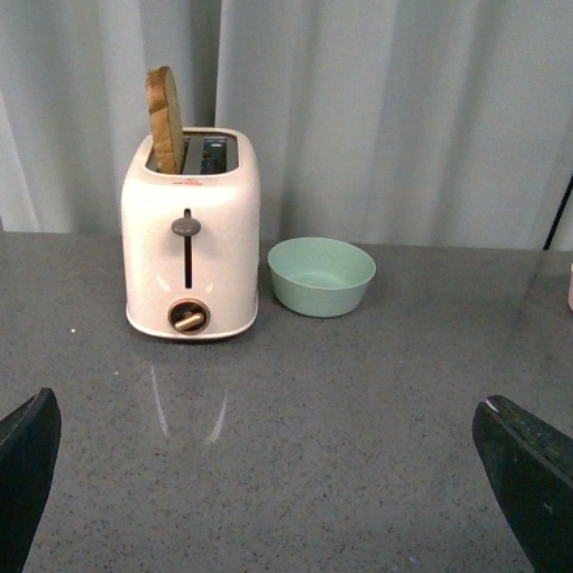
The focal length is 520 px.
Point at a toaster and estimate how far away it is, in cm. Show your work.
Position in the image: (188, 222)
Endpoints: (123, 234), (259, 234)
Apparent size = 259 - 123 = 136 px
True size ~ 12.3 cm
Depth = focal length * true size / apparent size = 520 * 12.3 / 136 = 47.0 cm
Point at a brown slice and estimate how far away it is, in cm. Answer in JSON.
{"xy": [162, 101], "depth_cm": 47.6}
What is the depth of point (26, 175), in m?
0.681
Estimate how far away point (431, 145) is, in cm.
67.1
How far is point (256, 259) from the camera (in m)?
0.498
